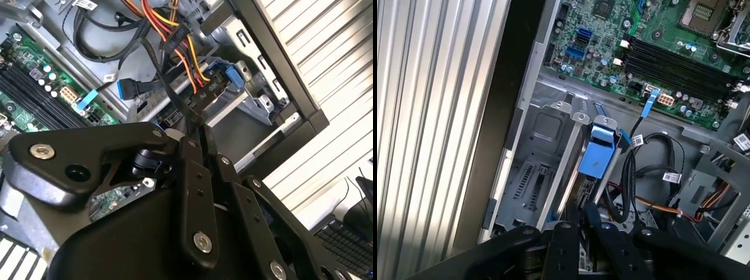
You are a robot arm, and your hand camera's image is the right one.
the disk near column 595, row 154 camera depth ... 18.6 cm.
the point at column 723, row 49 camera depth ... 28.2 cm.
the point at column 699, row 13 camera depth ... 27.8 cm.
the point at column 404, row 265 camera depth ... 45.3 cm.
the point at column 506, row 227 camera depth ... 21.5 cm.
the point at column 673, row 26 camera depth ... 28.5 cm.
